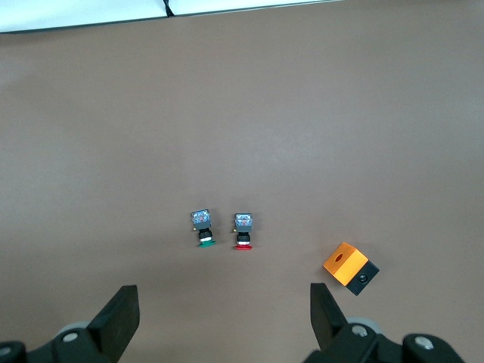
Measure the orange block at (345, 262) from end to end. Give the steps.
Physical size: about 7.1 cm
Opposite edges: (333, 276), (357, 249)
Size in the image = sqrt((357 - 333)^2 + (276 - 249)^2) = 36 px
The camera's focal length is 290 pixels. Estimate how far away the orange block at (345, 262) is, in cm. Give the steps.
Depth = focal length * physical size / size in the image = 290 * 7.1 / 36 = 57.2 cm
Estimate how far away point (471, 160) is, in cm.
65.9
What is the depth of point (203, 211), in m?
0.63
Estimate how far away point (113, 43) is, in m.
0.65
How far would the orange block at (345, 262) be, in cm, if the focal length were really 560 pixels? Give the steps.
Depth = focal length * physical size / size in the image = 560 * 7.1 / 36 = 110.4 cm
